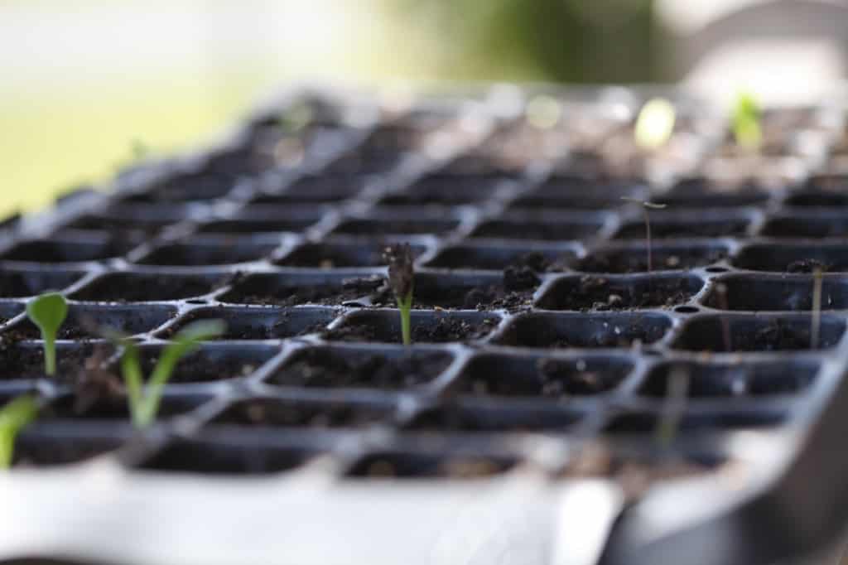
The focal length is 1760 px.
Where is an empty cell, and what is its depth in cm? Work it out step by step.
Location: (361, 368)
Edge pixels: (268, 377), (451, 361)
Size in the image = sqrt((451 - 268)^2 + (377 - 361)^2) = 184 px
Physical size: about 4.1 cm
Depth = focal length * physical size / size in the image = 1760 * 4.1 / 184 = 39.2 cm
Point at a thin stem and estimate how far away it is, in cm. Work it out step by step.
Location: (816, 308)
Edge pixels: (814, 349), (817, 268)
Size in the image = sqrt((817 - 814)^2 + (349 - 268)^2) = 81 px
Physical size: about 1.8 cm
Depth = focal length * physical size / size in the image = 1760 * 1.8 / 81 = 39.1 cm
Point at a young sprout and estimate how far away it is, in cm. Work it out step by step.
Location: (162, 369)
Edge pixels: (127, 401), (204, 320)
Size in the image = sqrt((204 - 127)^2 + (401 - 320)^2) = 112 px
Physical size: about 2.3 cm
Depth = focal length * physical size / size in the image = 1760 * 2.3 / 112 = 36.1 cm
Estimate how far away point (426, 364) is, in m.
0.389
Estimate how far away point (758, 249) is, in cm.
47.8
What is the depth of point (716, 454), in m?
0.316
